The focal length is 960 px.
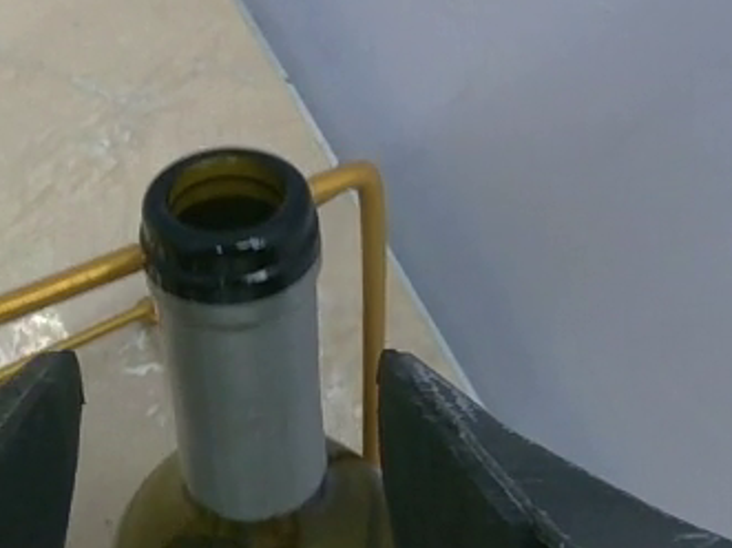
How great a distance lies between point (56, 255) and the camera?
361mm

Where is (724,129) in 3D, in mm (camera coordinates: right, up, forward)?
(99, 41, 283)

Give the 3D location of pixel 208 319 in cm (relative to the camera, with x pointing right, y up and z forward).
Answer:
(-2.5, -0.7, 14.7)

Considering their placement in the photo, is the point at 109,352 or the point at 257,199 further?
the point at 109,352

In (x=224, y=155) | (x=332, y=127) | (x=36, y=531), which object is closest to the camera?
(x=36, y=531)

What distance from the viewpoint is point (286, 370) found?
16.0cm

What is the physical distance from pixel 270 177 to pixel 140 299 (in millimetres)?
234

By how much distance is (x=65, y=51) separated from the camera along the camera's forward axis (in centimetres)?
37.6

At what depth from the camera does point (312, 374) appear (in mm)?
169

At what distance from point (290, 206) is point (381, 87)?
0.26 meters

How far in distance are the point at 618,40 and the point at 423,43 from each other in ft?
0.30

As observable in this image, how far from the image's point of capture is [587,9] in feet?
0.98

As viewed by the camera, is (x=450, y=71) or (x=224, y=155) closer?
(x=224, y=155)

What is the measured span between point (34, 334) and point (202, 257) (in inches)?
9.24

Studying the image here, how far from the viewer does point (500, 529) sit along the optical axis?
0.286ft

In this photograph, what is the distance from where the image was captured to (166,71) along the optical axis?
0.39m

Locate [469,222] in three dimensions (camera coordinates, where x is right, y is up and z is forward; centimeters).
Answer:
(4.0, 2.1, 39.9)

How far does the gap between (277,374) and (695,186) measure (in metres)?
0.18

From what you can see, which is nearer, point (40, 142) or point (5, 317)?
point (5, 317)

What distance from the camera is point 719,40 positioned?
0.882 feet

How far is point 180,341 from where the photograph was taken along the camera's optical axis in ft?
0.51

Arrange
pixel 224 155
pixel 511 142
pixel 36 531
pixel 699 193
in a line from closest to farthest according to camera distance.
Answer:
pixel 36 531 < pixel 224 155 < pixel 699 193 < pixel 511 142

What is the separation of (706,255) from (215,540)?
0.19 meters
